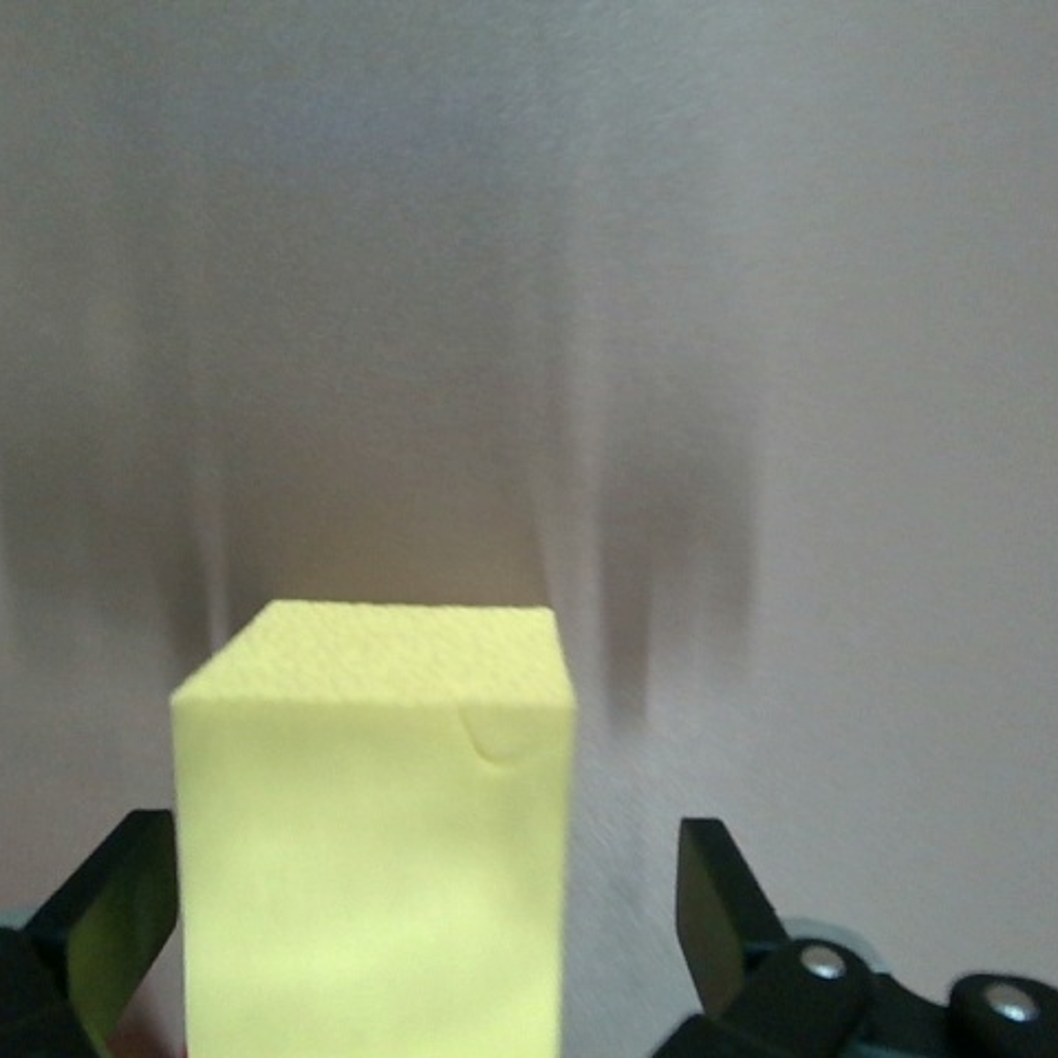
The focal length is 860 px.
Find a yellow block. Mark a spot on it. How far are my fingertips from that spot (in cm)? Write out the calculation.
Where the fingertips would meet: at (429, 861), depth ~ 16.4 cm
Yellow block: at (375, 750), depth ~ 11.6 cm
Forward = object depth - fingertip depth = 11.6 - 16.4 = -4.8 cm
Right of the fingertips ~ -0.4 cm
Down from the fingertips ~ -3.4 cm
Straight-line distance = sqrt(forward**2 + right**2 + down**2) = sqrt((-4.8)**2 + (-0.4)**2 + (-3.4)**2) = 5.9 cm
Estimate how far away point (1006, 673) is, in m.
0.181
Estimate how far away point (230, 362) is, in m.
0.173
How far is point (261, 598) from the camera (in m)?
0.181
